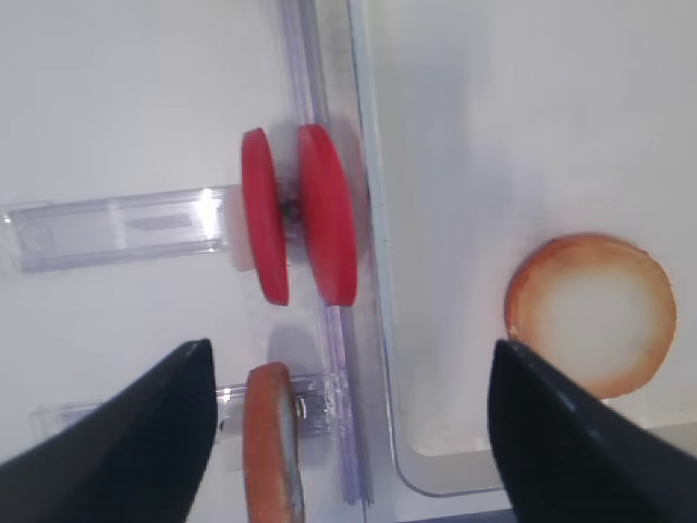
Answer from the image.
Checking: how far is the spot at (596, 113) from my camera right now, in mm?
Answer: 288 mm.
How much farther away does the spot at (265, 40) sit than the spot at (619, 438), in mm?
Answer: 194 mm.
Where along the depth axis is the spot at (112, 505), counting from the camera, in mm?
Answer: 72 mm.
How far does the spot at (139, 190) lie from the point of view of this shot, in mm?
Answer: 282 mm.
